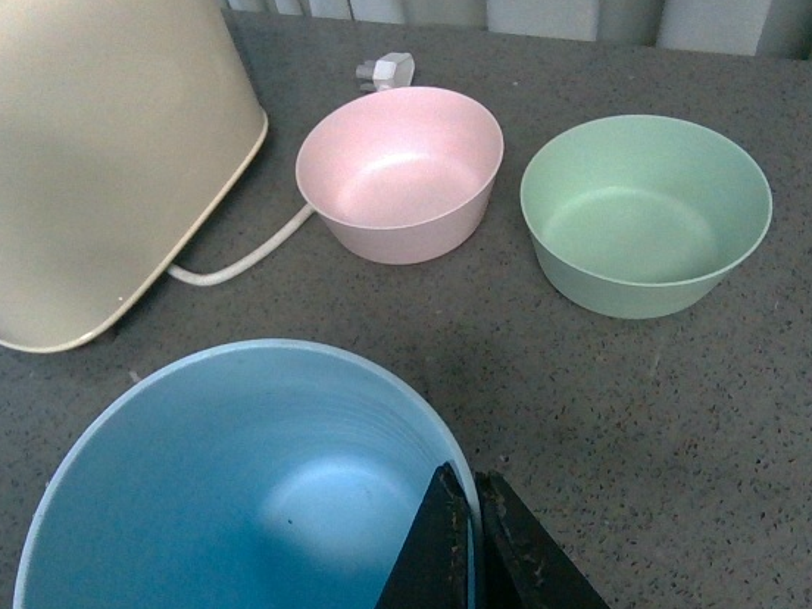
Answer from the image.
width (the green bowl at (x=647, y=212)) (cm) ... 11.7
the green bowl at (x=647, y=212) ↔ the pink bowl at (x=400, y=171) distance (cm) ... 15.2
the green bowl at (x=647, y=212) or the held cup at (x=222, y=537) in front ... held cup
